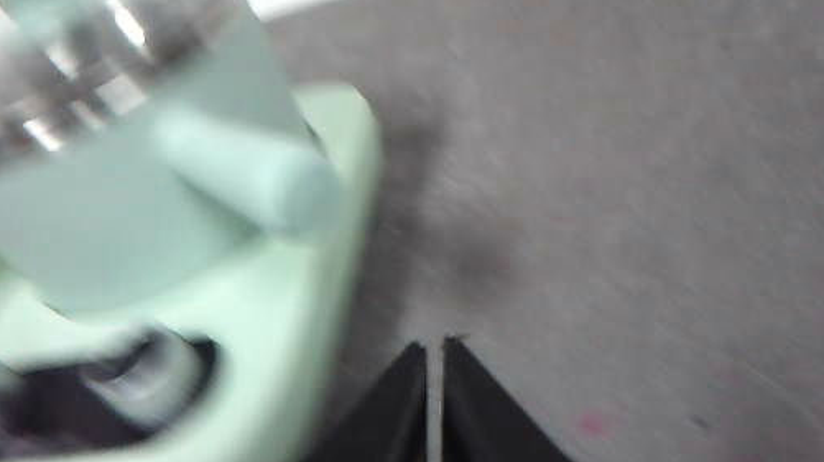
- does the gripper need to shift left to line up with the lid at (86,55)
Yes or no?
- Yes.
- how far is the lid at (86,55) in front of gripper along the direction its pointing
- Approx. 216 millimeters.
